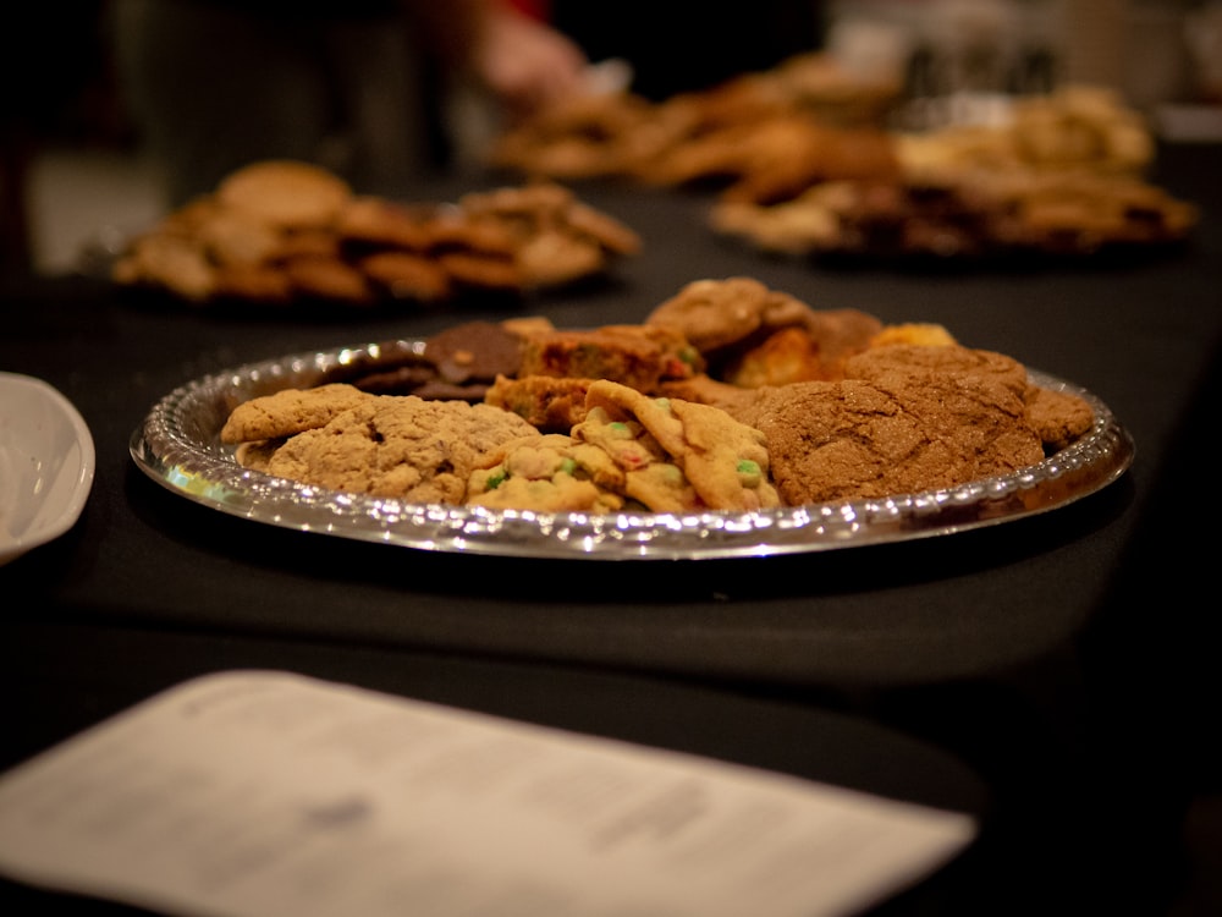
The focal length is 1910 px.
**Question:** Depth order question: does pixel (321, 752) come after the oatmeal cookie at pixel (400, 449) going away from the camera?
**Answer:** No.

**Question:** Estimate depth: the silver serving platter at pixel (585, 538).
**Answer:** The silver serving platter at pixel (585, 538) sits 58.7 centimeters from the camera.

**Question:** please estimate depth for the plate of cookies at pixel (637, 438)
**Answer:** The range from the camera to the plate of cookies at pixel (637, 438) is 64.7 centimeters.

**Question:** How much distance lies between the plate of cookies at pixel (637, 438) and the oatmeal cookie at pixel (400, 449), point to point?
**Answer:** The distance separating the plate of cookies at pixel (637, 438) and the oatmeal cookie at pixel (400, 449) is roughly 8.0 centimeters.

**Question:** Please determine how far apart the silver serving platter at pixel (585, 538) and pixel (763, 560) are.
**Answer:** The real-world distance between the silver serving platter at pixel (585, 538) and pixel (763, 560) is approximately 5.6 centimeters.

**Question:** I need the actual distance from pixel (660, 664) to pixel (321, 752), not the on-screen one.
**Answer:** The Euclidean distance from pixel (660, 664) to pixel (321, 752) measures 10.7 centimeters.

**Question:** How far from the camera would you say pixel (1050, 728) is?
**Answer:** The depth of pixel (1050, 728) is 55.3 centimeters.

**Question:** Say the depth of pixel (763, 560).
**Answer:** Pixel (763, 560) lies at roughly 59.7 centimeters from the camera.

